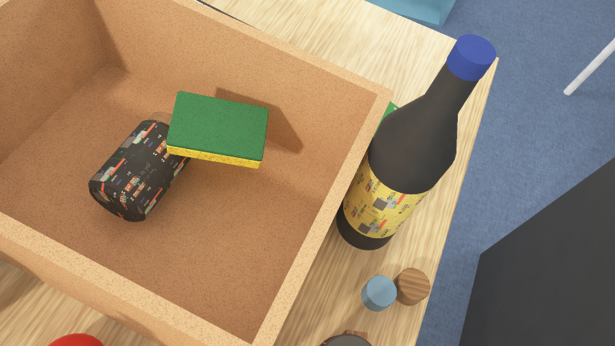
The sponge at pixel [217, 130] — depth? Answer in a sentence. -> The z-distance from the camera to the sponge at pixel [217, 130] is 497 mm.
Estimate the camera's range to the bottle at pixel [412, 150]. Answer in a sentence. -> The photo places the bottle at pixel [412, 150] at a depth of 383 mm.
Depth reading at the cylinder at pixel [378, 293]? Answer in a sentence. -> The cylinder at pixel [378, 293] has a depth from the camera of 500 mm.
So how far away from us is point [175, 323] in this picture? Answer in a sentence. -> From the lens, point [175, 323] is about 316 mm away.
